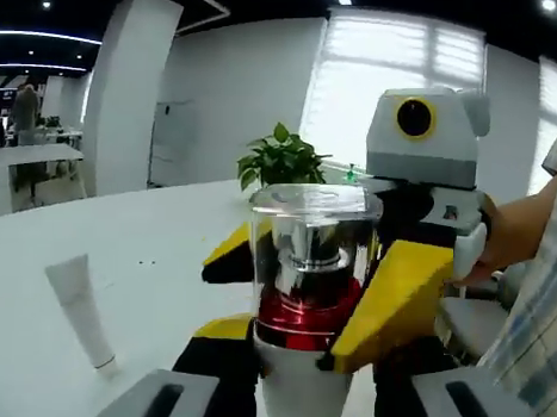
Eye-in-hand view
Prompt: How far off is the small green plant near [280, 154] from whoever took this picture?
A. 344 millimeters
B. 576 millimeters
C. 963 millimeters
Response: C

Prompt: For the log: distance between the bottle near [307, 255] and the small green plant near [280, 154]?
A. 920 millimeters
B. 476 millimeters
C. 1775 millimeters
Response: A

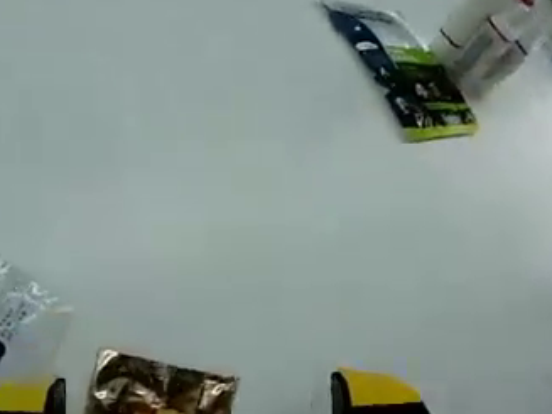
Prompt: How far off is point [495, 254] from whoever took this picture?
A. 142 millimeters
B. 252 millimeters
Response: B

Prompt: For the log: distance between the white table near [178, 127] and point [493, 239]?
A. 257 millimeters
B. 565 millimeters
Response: A

